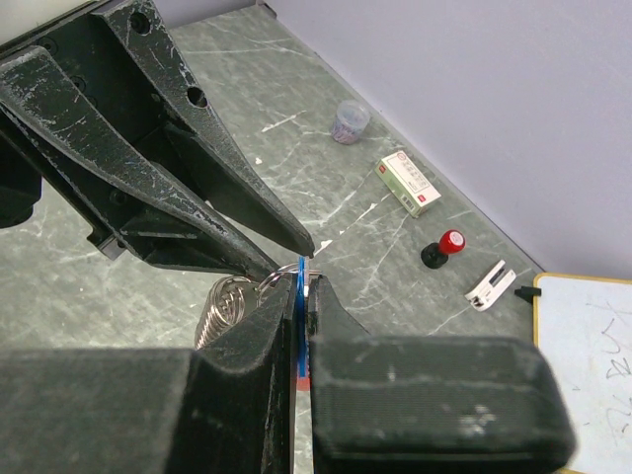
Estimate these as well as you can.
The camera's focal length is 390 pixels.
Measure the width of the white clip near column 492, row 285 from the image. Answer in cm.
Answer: 3.9 cm
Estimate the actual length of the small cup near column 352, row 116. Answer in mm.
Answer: 77 mm
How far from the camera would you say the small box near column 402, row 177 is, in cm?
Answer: 66.6 cm
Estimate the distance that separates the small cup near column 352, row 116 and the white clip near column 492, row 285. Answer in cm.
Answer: 37.1 cm
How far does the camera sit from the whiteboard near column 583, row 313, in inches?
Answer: 23.9 in
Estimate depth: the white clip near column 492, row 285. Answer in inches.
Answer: 24.7 in
